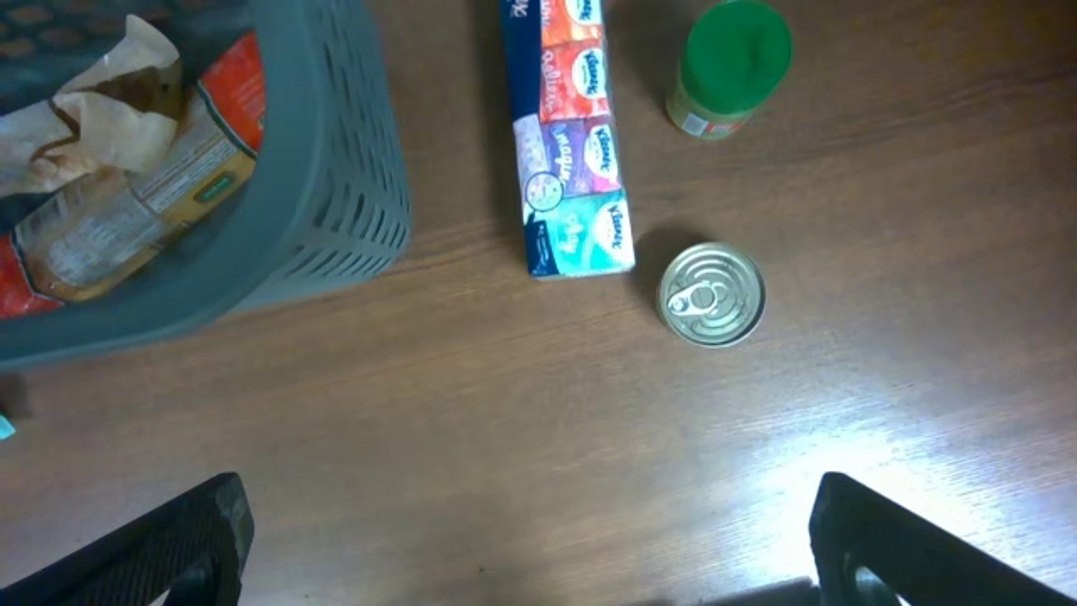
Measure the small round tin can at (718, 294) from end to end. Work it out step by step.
Physical size ≈ 7.5 cm
Opposite edges: (658, 294), (764, 294)
Size in pixels = 764 − 658 = 106 px
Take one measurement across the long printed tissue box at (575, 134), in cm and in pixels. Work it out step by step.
Physical size ≈ 6.9 cm
Opposite edges: (515, 141), (614, 130)
Size in pixels = √((614 − 515)² + (141 − 130)²) = 100 px
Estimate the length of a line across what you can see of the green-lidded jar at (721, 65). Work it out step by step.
Physical size ≈ 6.3 cm
Opposite edges: (684, 47), (773, 91)
Size in pixels = √((773 − 684)² + (91 − 47)²) = 99 px
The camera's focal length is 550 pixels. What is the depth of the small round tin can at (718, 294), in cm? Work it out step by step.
Depth = focal length × physical size / size in pixels = 550 × 7.5 / 106 = 38.9 cm
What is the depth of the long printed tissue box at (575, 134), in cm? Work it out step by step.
Depth = focal length × physical size / size in pixels = 550 × 6.9 / 100 = 38.0 cm
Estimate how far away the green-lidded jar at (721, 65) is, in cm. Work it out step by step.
Depth = focal length × physical size / size in pixels = 550 × 6.3 / 99 = 35.0 cm
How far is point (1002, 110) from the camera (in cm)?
41.2
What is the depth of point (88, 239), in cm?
38.6
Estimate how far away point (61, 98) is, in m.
0.354
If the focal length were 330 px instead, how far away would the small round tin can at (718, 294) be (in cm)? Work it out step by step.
Depth = focal length × physical size / size in pixels = 330 × 7.5 / 106 = 23.3 cm
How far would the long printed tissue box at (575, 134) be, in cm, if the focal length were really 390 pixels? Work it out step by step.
Depth = focal length × physical size / size in pixels = 390 × 6.9 / 100 = 26.9 cm
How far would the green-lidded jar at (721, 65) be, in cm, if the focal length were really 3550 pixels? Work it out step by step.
Depth = focal length × physical size / size in pixels = 3550 × 6.3 / 99 = 225.9 cm
